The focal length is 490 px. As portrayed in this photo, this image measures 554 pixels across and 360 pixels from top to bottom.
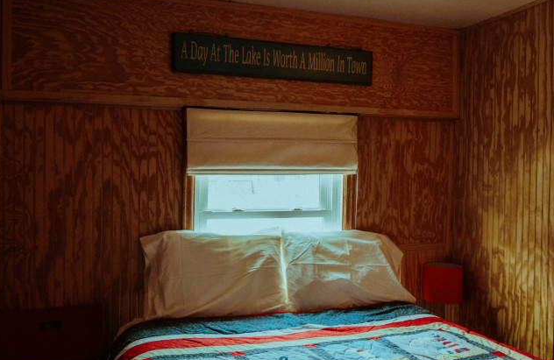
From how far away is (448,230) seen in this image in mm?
3744

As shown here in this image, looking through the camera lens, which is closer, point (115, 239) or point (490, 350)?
point (490, 350)

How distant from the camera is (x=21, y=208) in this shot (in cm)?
281

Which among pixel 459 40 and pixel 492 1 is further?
pixel 459 40

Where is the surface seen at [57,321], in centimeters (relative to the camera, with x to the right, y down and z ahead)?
(-124, 80, 278)

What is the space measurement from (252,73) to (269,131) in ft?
1.30

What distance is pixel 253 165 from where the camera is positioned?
3152 mm

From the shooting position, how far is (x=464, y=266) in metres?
3.66

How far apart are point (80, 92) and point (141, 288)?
48.5 inches

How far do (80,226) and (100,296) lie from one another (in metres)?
0.44

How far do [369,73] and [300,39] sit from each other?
55cm

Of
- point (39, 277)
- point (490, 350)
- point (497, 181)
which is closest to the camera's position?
point (490, 350)

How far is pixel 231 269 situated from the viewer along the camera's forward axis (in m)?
2.94

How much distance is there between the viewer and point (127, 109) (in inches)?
117

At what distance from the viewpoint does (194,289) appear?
2.84 metres

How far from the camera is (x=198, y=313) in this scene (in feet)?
9.17

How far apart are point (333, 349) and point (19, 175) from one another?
78.1 inches

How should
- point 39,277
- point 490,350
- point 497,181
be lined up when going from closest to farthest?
point 490,350, point 39,277, point 497,181

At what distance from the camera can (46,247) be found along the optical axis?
9.35 feet

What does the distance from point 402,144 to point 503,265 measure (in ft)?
3.57

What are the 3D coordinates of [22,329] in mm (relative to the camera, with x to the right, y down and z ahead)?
(-1373, 809, 2663)

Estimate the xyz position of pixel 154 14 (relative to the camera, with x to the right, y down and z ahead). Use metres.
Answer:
(-0.75, -1.01, 2.98)

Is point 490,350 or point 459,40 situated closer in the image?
point 490,350
